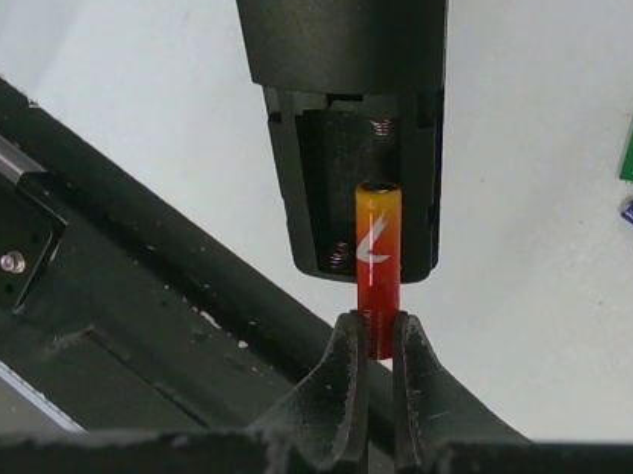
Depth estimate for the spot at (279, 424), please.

Approximately 3.2in

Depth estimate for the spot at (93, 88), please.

Approximately 14.7in

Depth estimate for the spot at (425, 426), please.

Approximately 3.1in

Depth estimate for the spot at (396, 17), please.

Approximately 4.2in

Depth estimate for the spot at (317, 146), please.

Approximately 5.3in

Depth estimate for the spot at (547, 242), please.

Approximately 11.7in

